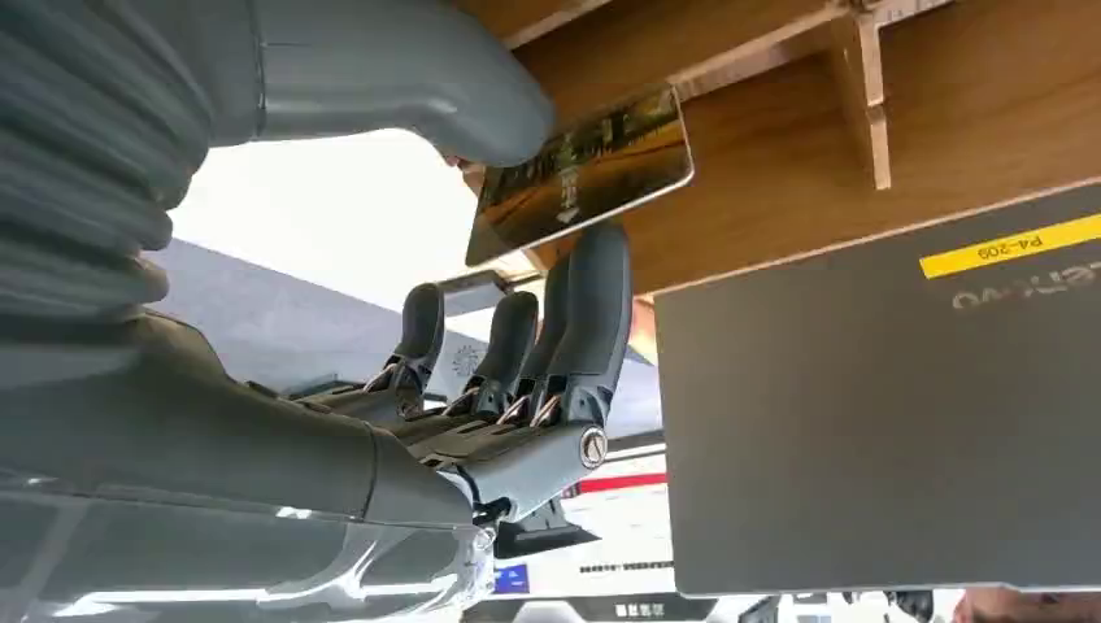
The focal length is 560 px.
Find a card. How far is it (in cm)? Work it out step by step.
Pixel: (579, 170)
Edges: (474, 221), (684, 127)
Size in the image = √((684 - 474)² + (221 - 127)²) = 230 px
Physical size ≈ 5.5 cm
Depth = focal length · physical size / size in the image = 560 · 5.5 / 230 = 13.4 cm
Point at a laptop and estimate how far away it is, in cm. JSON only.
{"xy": [883, 415], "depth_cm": 26.1}
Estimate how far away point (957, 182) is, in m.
0.146
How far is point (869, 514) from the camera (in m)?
0.243
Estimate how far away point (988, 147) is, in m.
0.145
